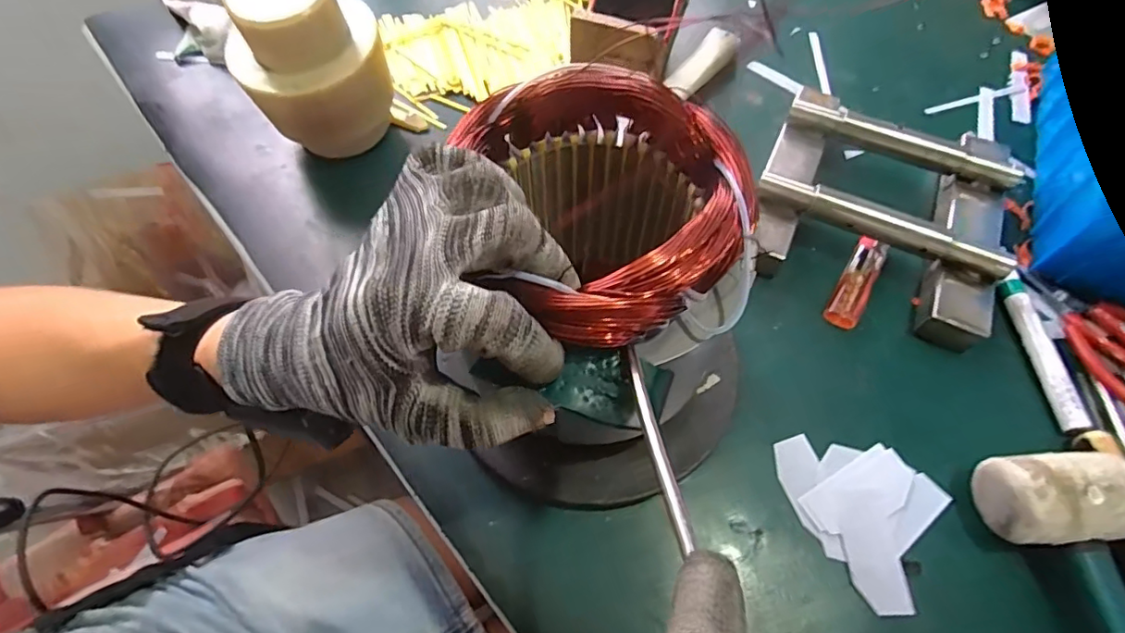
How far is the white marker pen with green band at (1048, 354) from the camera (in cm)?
37.6
